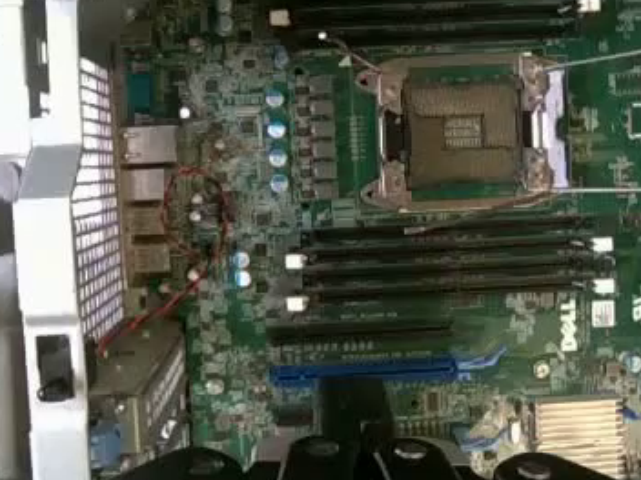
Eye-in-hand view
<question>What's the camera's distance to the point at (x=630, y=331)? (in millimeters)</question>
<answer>375 millimeters.</answer>
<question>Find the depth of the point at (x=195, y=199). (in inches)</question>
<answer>13.8 inches.</answer>
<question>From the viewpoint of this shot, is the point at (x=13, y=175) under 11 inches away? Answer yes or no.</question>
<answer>No.</answer>
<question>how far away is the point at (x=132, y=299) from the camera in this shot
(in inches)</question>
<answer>13.0 inches.</answer>
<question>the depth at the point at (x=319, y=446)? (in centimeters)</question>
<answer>11.7 centimeters.</answer>
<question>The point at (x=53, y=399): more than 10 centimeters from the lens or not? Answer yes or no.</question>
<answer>Yes.</answer>
